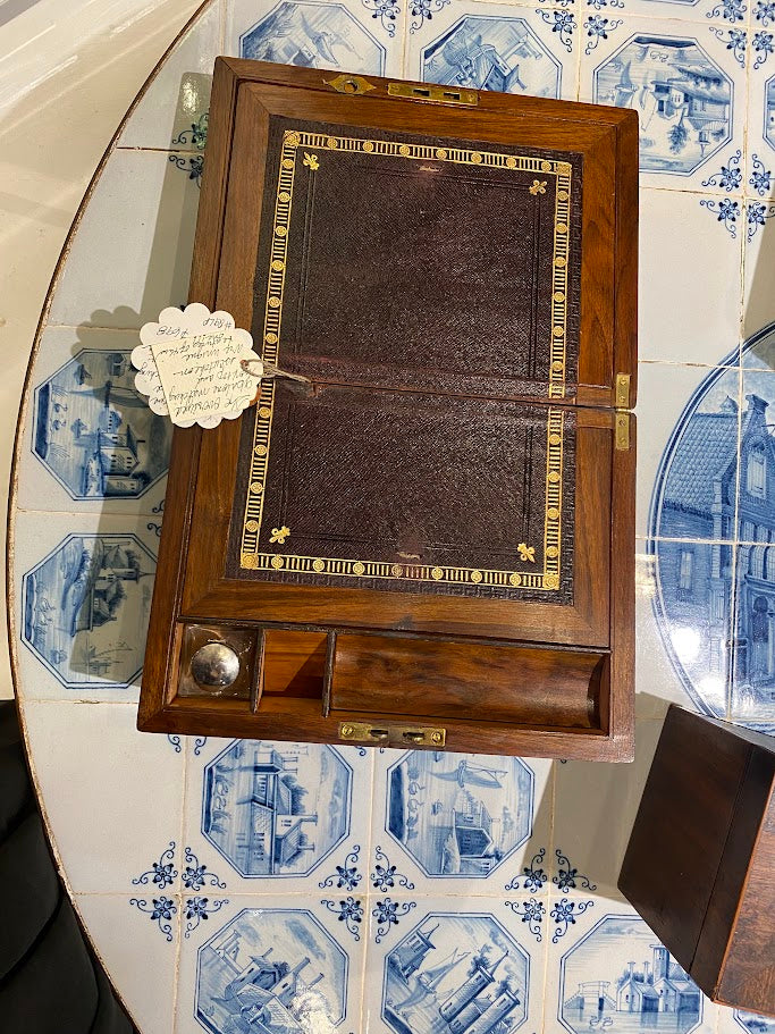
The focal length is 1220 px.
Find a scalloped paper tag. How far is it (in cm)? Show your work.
Pixel: (195, 366)
Edge pixels: (141, 329), (250, 403)
Size in the image = sqrt((250 - 141)**2 + (403 - 329)**2) = 132 px
True size ~ 8.2 cm
Depth = focal length * true size / size in the image = 1220 * 8.2 / 132 = 75.8 cm
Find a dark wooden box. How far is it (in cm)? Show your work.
Pixel: (411, 427)
Edge pixels: (399, 745), (422, 86)
Size in the image = sqrt((422 - 399)**2 + (745 - 86)**2) = 659 px
True size ~ 41.9 cm
Depth = focal length * true size / size in the image = 1220 * 41.9 / 659 = 77.6 cm
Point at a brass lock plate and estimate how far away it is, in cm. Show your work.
Pixel: (393, 734)
Edge pixels: (339, 731), (446, 738)
Size in the image = sqrt((446 - 339)**2 + (738 - 731)**2) = 107 px
True size ~ 6.6 cm
Depth = focal length * true size / size in the image = 1220 * 6.6 / 107 = 75.3 cm
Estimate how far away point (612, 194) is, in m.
0.808
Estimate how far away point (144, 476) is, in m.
0.861
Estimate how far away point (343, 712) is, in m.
0.761
